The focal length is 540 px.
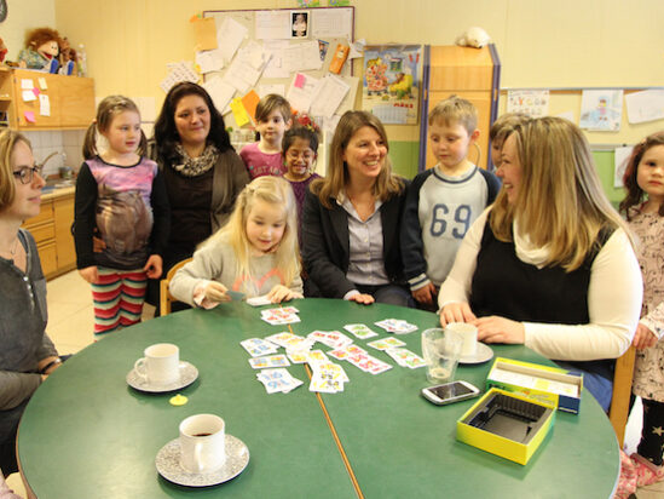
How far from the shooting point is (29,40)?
5191 millimetres

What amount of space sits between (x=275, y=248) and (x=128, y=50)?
4211 millimetres

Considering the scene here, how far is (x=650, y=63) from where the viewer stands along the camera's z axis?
4580 mm

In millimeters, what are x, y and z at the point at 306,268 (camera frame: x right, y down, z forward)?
(-120, 88, 2555)

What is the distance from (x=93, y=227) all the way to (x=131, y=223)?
0.59 ft

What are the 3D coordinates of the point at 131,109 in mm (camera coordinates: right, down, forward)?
(-952, -662, 2559)

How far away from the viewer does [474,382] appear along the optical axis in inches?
54.8

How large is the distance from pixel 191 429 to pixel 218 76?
187 inches

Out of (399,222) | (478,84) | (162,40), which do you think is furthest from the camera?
(162,40)

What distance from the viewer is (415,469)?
1.04 m

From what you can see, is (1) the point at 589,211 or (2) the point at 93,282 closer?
(1) the point at 589,211

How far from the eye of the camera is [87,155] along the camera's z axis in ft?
9.11

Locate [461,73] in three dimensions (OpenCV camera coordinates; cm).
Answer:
(107, -145, 448)

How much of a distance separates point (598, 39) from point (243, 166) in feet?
11.5

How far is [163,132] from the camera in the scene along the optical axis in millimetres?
2771

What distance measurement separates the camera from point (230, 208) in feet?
9.23

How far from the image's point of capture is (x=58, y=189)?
4895 millimetres

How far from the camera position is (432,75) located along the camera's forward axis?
4.50 metres

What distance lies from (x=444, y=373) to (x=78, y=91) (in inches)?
204

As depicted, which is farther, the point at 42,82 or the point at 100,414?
the point at 42,82

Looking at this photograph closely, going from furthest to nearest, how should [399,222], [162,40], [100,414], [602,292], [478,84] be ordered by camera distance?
[162,40], [478,84], [399,222], [602,292], [100,414]

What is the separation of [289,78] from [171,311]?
348 centimetres

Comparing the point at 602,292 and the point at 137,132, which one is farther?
the point at 137,132
